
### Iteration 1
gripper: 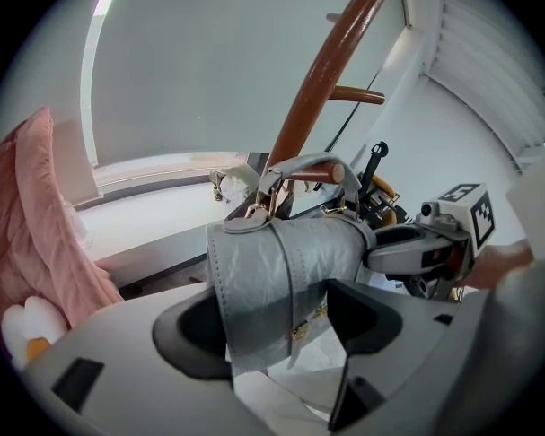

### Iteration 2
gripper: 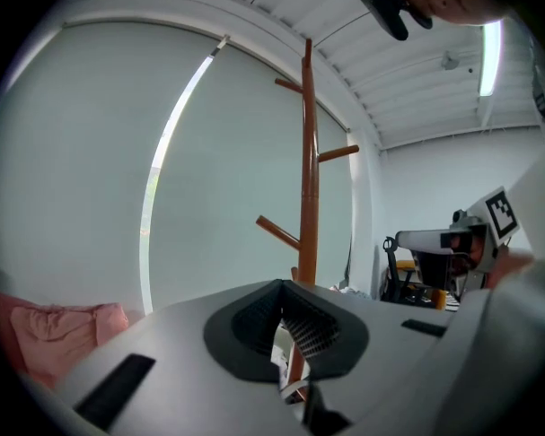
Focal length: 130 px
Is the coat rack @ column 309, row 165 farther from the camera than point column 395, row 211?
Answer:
No.
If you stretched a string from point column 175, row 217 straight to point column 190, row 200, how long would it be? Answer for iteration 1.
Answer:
Around 129 millimetres.
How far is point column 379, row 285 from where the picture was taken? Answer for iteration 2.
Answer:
Around 1407 millimetres.
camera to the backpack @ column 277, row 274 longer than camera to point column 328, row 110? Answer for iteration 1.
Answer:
No.
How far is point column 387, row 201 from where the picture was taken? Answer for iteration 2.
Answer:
Around 1801 millimetres.
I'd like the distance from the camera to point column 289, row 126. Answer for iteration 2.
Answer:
Around 900 millimetres.
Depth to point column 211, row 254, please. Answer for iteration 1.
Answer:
Around 89 millimetres.
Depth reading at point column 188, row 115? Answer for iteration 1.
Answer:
Around 370 millimetres.
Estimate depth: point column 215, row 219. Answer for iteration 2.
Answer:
Around 597 millimetres.
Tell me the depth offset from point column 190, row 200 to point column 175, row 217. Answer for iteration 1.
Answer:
Around -94 millimetres.
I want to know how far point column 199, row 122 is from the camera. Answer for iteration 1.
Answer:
Around 418 millimetres.
